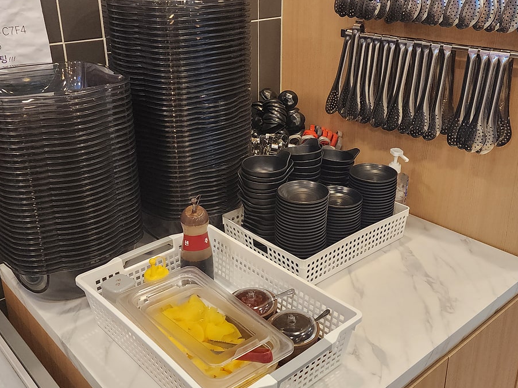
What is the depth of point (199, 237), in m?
1.167
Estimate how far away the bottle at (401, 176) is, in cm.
148.6
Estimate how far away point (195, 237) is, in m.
1.167
